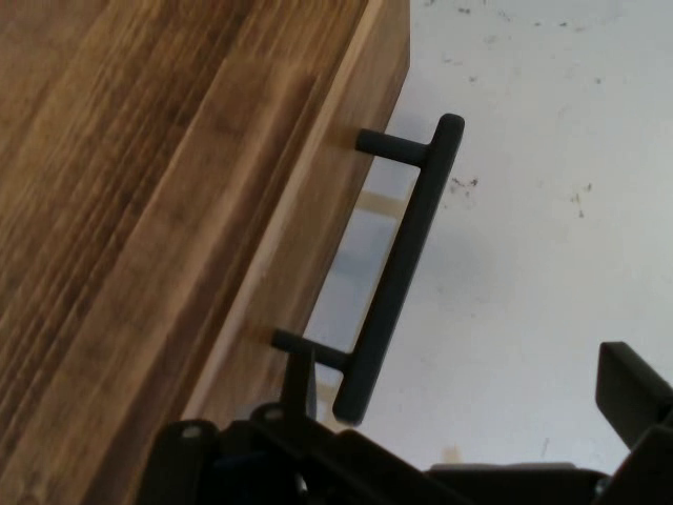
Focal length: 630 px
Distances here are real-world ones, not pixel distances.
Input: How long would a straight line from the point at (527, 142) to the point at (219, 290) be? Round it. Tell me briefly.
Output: Best guess: 26 centimetres.
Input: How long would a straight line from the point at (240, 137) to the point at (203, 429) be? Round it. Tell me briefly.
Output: Best guess: 19 centimetres.
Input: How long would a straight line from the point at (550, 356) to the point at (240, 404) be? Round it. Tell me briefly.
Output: Best guess: 18 centimetres.
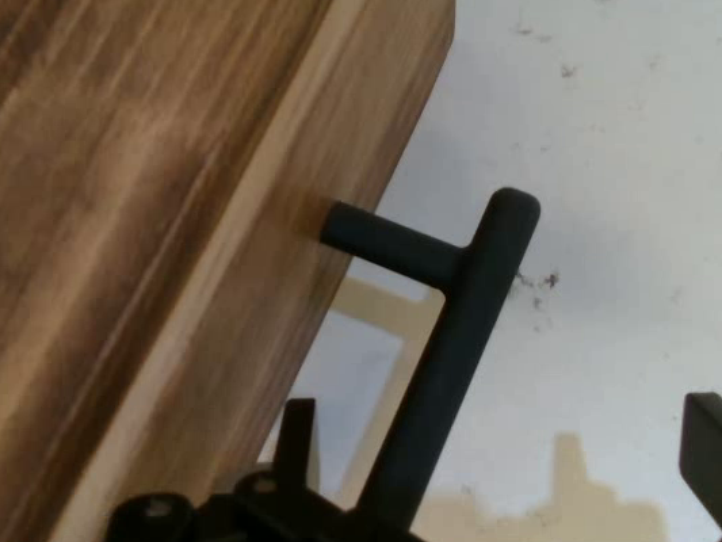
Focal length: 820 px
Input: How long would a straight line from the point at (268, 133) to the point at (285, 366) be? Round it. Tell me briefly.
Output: Best guess: 11 centimetres.
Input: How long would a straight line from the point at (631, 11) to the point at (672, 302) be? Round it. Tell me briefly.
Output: Best guess: 12 centimetres.
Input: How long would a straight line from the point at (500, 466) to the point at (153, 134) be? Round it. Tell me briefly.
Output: Best guess: 17 centimetres.
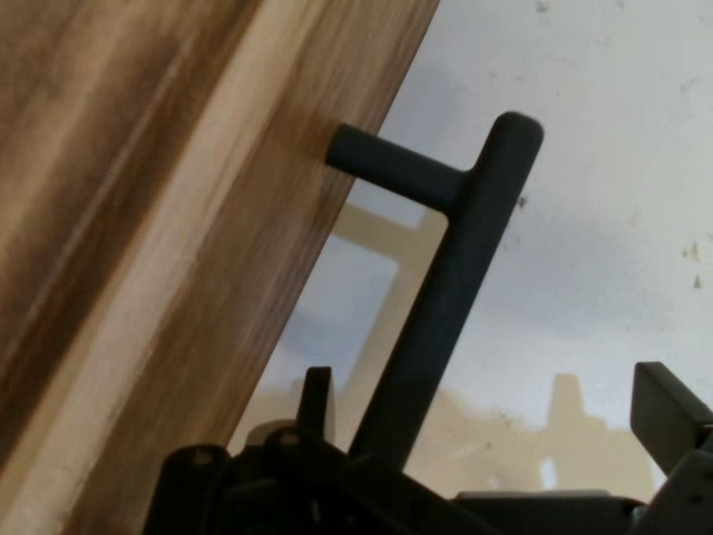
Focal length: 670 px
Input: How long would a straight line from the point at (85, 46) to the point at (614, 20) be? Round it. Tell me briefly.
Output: Best guess: 23 centimetres.
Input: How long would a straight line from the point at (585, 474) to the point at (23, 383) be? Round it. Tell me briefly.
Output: Best guess: 19 centimetres.
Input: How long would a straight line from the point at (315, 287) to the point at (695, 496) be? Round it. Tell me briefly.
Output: Best guess: 18 centimetres.
